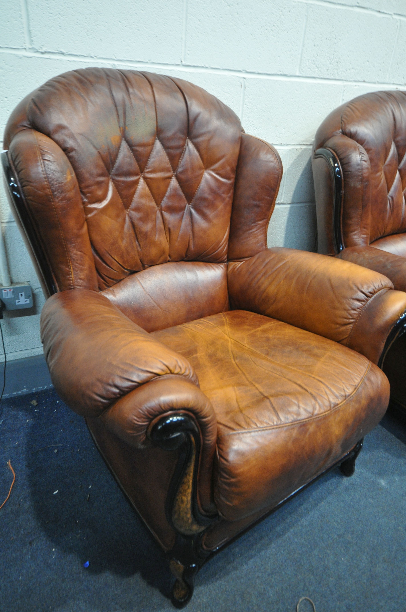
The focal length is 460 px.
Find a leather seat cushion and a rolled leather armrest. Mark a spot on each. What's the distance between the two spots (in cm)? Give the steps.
Leather seat cushion: at (276, 404), depth ≈ 110.5 cm
Rolled leather armrest: at (101, 351), depth ≈ 94.8 cm
Gap in the image plane ≈ 41.4 cm
Depth gap = 110.5 - 94.8 = 15.7 cm
Straight-line distance = √(gap in the image plane² + depth gap²) = √(41.4² + 15.7²) = 44.3 cm
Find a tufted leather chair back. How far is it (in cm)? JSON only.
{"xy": [138, 190], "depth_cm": 146.8}
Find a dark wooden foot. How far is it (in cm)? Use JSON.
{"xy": [182, 582], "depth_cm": 112.5}
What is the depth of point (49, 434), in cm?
167.4
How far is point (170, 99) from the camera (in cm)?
146.8
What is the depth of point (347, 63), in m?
2.089
